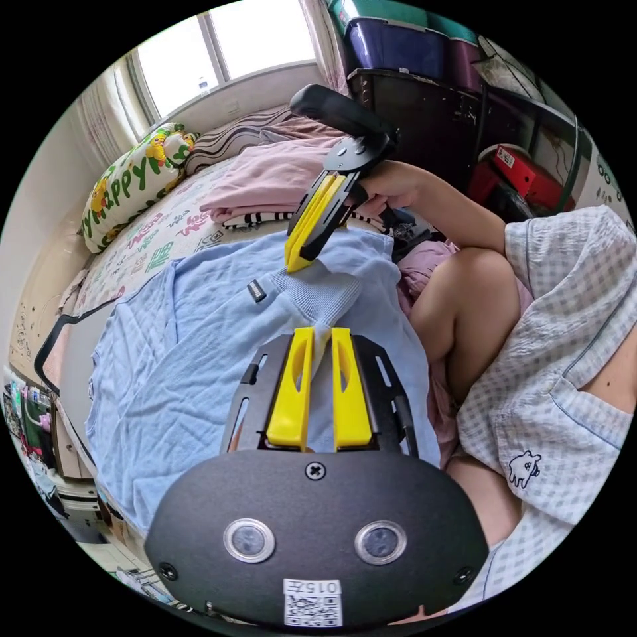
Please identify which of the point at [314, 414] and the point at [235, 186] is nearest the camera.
the point at [314, 414]
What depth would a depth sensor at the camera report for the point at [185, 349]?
206mm
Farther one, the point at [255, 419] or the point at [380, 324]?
the point at [380, 324]
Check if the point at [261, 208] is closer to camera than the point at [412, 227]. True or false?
true
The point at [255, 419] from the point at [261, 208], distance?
387mm
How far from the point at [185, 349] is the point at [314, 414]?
184mm
